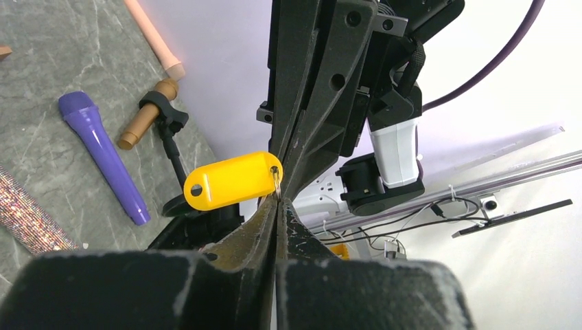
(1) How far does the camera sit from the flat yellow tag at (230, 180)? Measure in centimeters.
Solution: 14.2 cm
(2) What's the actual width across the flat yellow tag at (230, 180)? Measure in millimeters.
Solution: 21 mm
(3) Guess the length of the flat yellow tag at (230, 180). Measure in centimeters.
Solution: 4.9 cm
